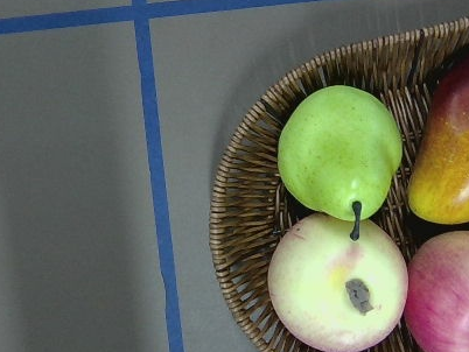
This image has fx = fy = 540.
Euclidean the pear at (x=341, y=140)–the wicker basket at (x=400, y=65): 8 cm
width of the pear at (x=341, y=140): 7 cm
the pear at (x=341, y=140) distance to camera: 29 cm
